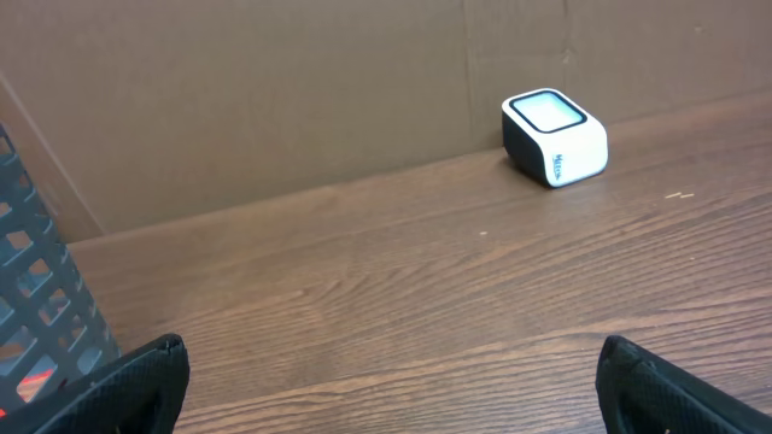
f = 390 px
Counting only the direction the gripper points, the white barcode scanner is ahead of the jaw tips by 377 mm.
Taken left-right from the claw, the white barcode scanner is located 196 mm to the right.
